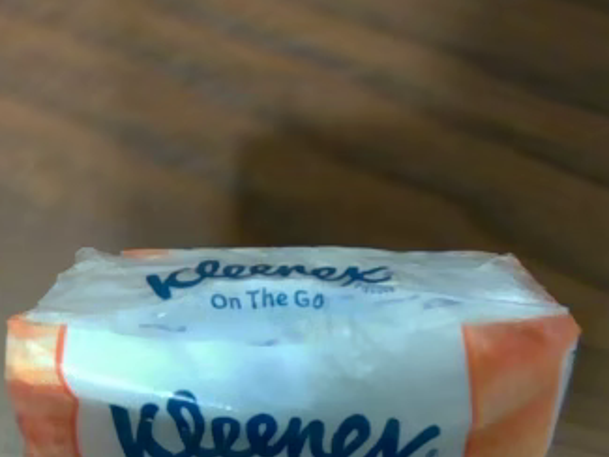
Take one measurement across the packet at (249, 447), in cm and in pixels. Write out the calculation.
Actual size ≈ 5.4 cm
Edge pixels: (25, 447), (548, 447)
Size in pixels = 548 − 25 = 523 px
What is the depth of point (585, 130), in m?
0.109
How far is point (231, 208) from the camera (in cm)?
11.4
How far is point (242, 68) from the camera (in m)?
0.111
